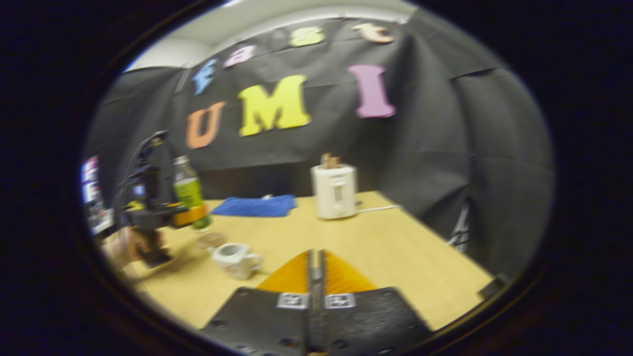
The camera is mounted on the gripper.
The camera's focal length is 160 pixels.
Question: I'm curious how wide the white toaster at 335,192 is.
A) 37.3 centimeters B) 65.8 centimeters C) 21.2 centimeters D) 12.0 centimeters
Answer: D

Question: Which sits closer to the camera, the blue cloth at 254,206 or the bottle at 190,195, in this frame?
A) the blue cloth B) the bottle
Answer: B

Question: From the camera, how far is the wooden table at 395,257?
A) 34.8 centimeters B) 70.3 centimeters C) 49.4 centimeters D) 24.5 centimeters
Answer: D

